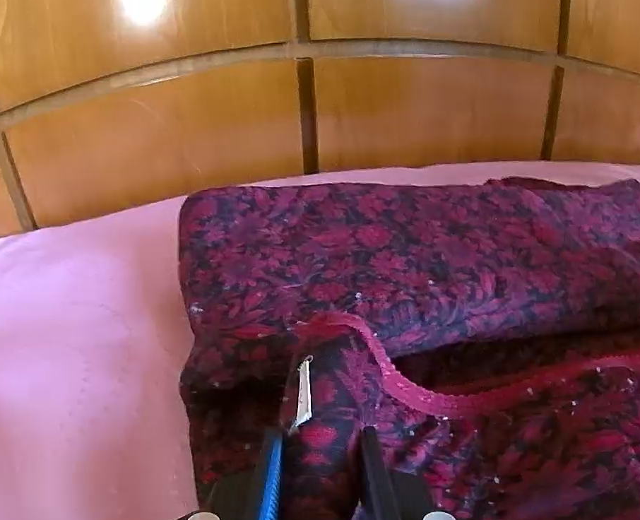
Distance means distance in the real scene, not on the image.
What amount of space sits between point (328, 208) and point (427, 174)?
0.297 m

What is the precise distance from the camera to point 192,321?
20.7 cm

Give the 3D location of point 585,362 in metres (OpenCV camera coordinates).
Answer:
(0.138, 0.047, 0.191)

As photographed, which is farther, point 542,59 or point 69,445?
point 542,59

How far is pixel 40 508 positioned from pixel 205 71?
0.449 m

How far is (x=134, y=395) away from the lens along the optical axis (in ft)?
0.790

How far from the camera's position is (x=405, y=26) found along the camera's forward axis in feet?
1.547

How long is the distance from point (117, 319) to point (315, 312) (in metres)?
0.191

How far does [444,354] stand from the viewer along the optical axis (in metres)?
0.206

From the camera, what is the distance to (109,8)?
1.250ft

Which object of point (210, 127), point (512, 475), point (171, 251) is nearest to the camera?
point (512, 475)

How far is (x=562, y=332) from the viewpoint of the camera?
20.4 cm

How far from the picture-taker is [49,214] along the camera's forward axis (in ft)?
1.585

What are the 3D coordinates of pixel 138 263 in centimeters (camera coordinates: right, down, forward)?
(-16.3, -0.1, 37.0)

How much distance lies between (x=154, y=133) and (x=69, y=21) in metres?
0.179

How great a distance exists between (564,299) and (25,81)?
0.553 metres

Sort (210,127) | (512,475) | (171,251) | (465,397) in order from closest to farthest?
(512,475) < (465,397) < (171,251) < (210,127)

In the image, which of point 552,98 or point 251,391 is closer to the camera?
point 251,391

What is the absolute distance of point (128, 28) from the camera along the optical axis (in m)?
0.402

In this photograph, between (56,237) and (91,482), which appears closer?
(91,482)

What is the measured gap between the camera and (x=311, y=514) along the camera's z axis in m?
0.097

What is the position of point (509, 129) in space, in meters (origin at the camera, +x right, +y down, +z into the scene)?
(0.274, -0.200, 0.579)

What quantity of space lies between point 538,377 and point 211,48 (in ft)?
1.481
